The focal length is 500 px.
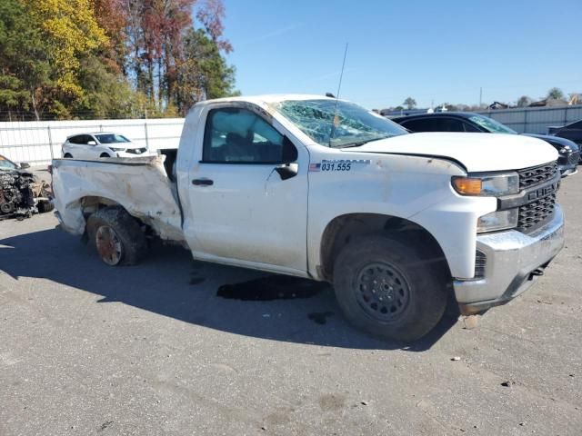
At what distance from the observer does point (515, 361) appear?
3.51 m

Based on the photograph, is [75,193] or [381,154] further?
[75,193]

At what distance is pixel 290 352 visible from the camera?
149 inches

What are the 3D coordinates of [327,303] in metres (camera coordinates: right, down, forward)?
(0.34, 0.80, 4.68)

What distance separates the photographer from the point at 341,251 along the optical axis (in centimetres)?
408

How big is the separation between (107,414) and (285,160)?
2.31 metres

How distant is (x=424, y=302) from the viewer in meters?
3.65

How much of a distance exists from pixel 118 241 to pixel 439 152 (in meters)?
4.01

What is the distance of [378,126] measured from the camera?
4926mm

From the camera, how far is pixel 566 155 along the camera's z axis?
11695mm

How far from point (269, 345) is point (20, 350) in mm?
2013

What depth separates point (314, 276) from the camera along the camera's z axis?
426cm

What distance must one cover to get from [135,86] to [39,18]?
1132 cm

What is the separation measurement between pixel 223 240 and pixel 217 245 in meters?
0.12

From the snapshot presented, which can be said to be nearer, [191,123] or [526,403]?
[526,403]

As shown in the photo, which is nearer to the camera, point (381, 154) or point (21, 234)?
point (381, 154)

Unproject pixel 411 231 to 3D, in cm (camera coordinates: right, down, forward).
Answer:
(92, 10, 383)

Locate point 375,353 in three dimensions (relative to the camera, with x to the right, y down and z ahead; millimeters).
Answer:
(622, 1005, 3703)

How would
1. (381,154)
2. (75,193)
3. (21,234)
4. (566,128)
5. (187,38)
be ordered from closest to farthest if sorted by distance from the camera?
(381,154) → (75,193) → (21,234) → (566,128) → (187,38)

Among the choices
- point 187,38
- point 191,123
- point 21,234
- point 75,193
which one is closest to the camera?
point 191,123

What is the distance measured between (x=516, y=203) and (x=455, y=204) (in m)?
0.48

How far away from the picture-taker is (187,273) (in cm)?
577

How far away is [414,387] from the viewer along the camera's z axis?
10.6 feet
